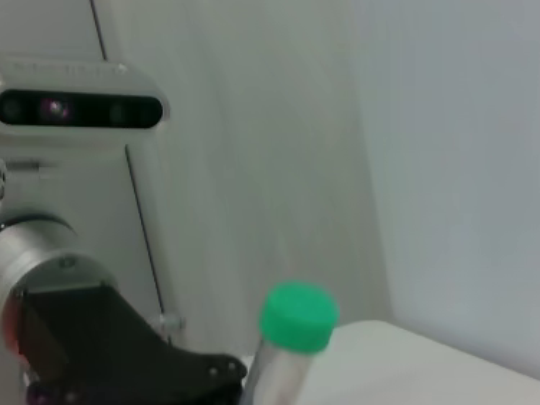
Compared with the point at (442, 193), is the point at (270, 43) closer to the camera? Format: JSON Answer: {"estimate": false}
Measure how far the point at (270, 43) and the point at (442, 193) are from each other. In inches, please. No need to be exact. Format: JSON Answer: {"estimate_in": 15}
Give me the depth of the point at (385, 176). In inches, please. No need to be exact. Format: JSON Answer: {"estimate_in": 34}
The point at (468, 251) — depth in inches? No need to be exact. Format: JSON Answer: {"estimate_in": 31}
